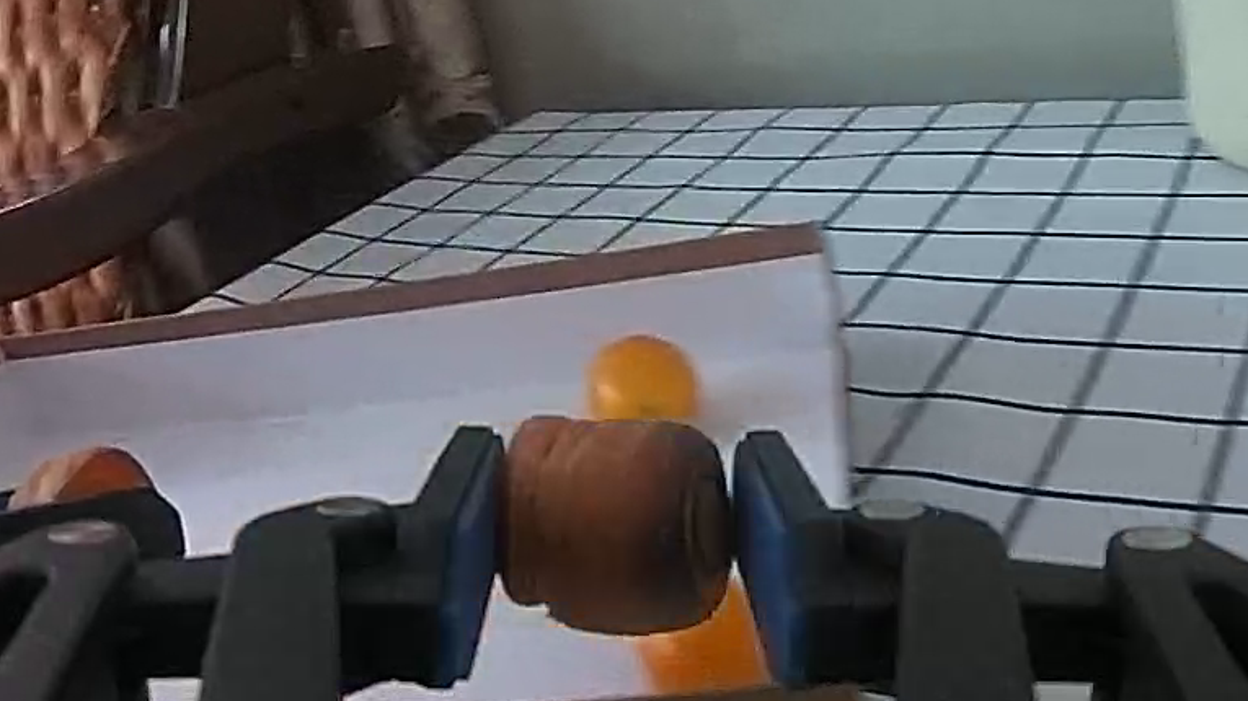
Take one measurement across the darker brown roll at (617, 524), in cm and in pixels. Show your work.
Actual size ≈ 2.3 cm
Endpoints: (613, 634), (622, 421)
Apparent size = √((622 - 613)² + (634 - 421)²) = 213 px
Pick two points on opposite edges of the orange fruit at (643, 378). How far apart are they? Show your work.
Actual size ≈ 3.3 cm
Endpoints: (586, 377), (698, 379)
Apparent size = √((698 - 586)² + (379 - 377)²) = 112 px
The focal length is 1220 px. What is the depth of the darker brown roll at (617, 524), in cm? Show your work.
Distance from the camera = focal length · actual size / apparent size = 1220 · 2.3 / 213 = 13.2 cm
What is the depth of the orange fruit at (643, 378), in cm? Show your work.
Distance from the camera = focal length · actual size / apparent size = 1220 · 3.3 / 112 = 35.9 cm
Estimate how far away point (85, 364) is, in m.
0.437
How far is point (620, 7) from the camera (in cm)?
75.7
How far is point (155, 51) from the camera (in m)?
0.718
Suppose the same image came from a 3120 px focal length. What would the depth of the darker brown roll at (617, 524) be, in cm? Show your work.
Distance from the camera = focal length · actual size / apparent size = 3120 · 2.3 / 213 = 33.7 cm
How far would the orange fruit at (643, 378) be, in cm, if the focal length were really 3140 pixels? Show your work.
Distance from the camera = focal length · actual size / apparent size = 3140 · 3.3 / 112 = 92.5 cm
